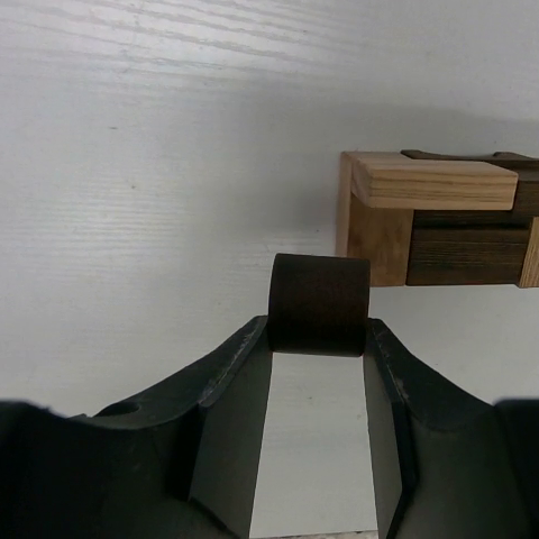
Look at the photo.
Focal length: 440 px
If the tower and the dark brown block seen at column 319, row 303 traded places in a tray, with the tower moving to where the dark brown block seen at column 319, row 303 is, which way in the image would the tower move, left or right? left
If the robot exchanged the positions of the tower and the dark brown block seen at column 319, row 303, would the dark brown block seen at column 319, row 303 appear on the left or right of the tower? right
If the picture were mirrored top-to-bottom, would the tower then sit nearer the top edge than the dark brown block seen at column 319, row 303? no
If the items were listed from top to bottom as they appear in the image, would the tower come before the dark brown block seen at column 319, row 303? yes
